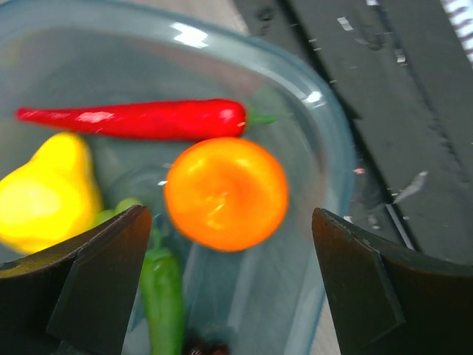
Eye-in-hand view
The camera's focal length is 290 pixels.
- width (the orange): 8.2 cm.
- dist the orange @ column 225, row 194 to the teal tray @ column 329, row 155: 10.6 cm.
- less depth (the teal tray vs the orange): The orange.
